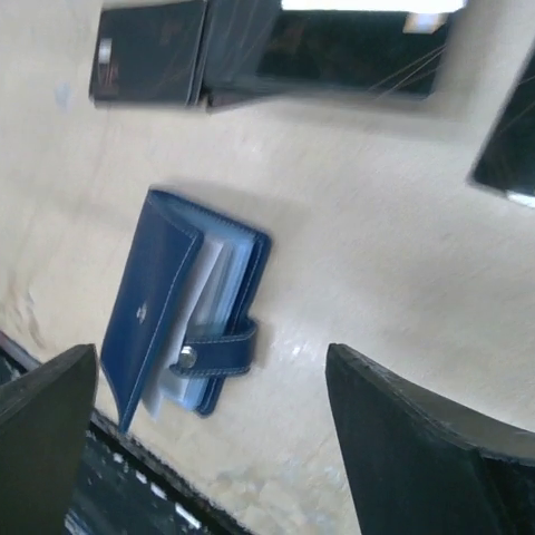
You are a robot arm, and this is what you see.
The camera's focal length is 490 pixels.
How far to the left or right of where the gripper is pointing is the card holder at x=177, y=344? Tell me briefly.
For the card holder at x=177, y=344: 0.015 metres to the left.
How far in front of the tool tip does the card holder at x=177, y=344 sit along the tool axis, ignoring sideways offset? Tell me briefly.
Estimated 0.048 metres.
